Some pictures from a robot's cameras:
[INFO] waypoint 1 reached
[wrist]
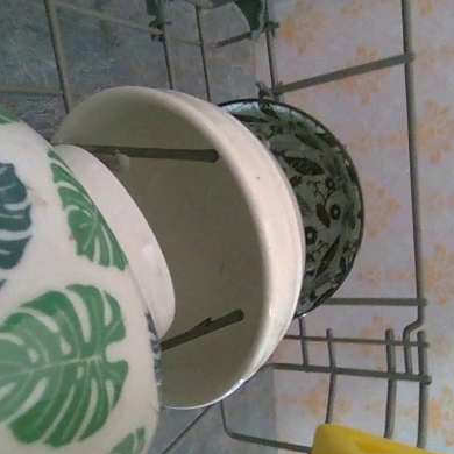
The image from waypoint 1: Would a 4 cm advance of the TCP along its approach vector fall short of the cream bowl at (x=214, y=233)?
Yes.

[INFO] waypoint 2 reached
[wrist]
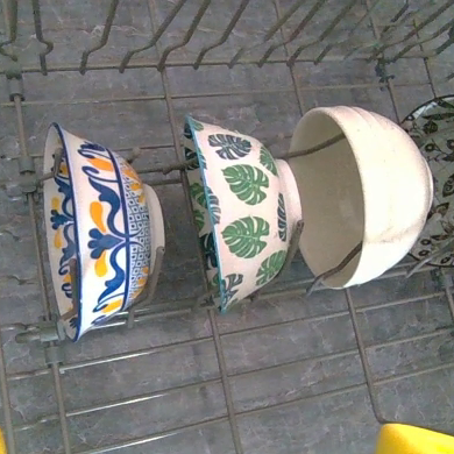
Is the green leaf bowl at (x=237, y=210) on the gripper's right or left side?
Right.

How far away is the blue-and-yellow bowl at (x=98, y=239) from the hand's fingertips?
14 cm.

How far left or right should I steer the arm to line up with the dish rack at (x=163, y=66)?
2 cm left.

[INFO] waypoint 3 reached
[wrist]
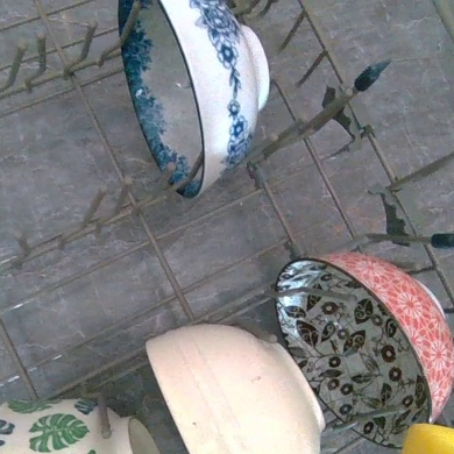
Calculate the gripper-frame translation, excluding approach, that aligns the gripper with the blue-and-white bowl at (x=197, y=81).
0 cm right, then 6 cm up.

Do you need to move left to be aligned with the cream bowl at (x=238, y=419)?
No.

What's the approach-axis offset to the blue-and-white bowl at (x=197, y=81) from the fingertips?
15 cm.

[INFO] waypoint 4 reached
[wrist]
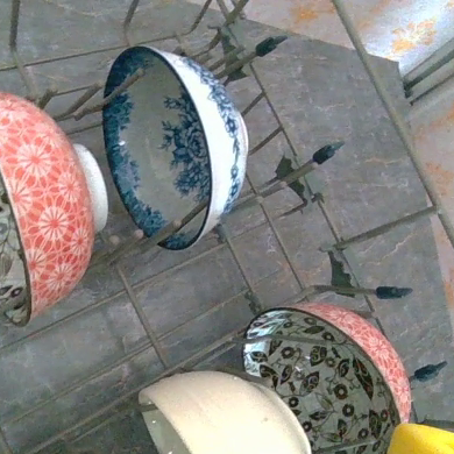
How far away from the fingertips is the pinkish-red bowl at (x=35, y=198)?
12 cm.

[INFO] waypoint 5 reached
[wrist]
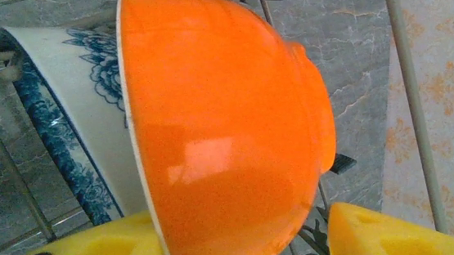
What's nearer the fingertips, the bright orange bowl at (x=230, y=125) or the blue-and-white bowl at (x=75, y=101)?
The bright orange bowl.

